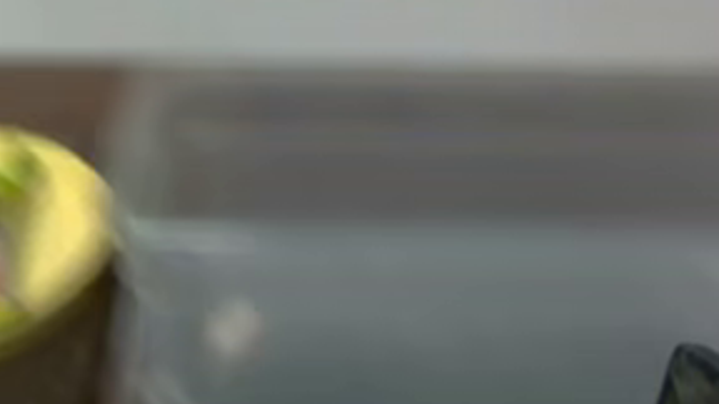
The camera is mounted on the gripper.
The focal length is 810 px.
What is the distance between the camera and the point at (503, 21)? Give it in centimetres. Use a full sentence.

Along the camera's viewing axis, the point at (503, 21) is 61.7 centimetres out.

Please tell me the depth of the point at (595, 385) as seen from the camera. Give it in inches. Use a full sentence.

The estimated depth of the point at (595, 385) from the camera is 13.9 inches.

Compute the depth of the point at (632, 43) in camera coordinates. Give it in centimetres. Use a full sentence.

The distance from the camera to the point at (632, 43) is 63.5 centimetres.

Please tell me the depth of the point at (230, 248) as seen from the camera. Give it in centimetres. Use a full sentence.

Looking through the camera, the point at (230, 248) is about 41.0 centimetres away.

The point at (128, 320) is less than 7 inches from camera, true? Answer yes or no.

No

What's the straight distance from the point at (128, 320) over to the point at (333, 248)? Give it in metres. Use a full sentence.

The point at (128, 320) and the point at (333, 248) are 0.112 metres apart.

